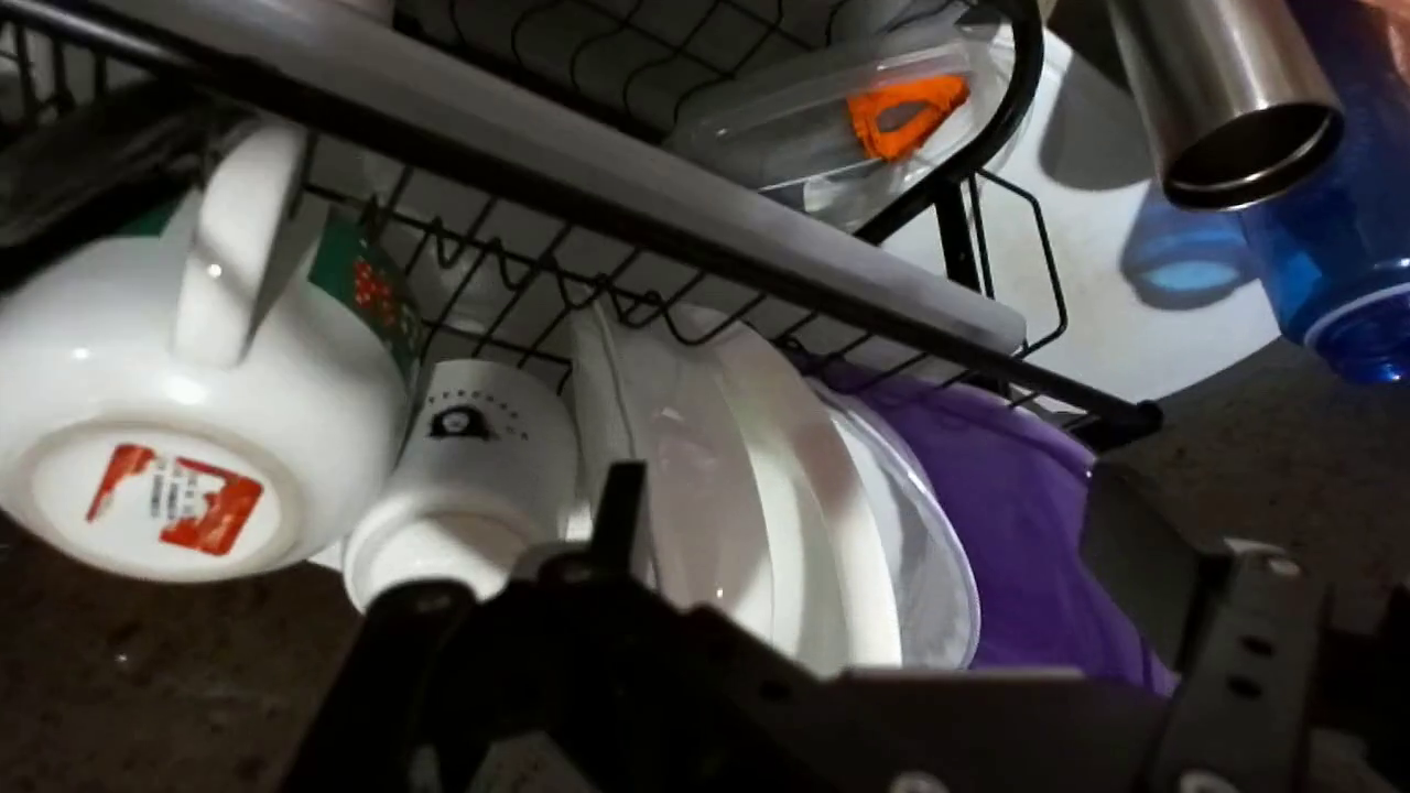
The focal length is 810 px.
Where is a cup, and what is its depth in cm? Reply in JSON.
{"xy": [207, 343], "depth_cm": 20.4}
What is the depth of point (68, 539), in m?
0.23
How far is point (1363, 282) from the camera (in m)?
0.41
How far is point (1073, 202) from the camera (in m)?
0.60
